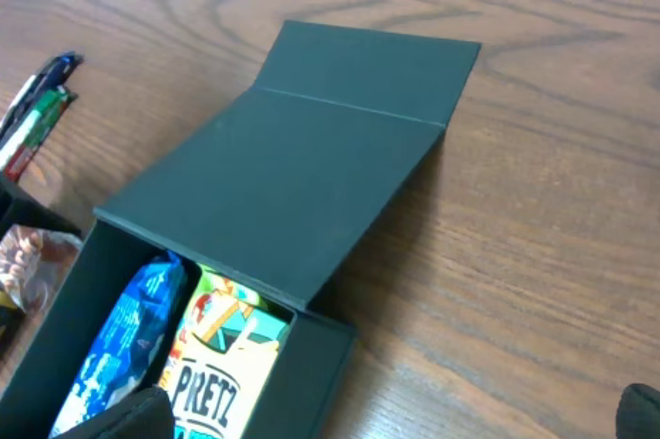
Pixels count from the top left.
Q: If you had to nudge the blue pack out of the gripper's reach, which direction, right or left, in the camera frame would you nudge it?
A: Left.
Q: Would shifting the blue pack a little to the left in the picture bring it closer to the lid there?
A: No.
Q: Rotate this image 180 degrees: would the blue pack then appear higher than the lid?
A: Yes.
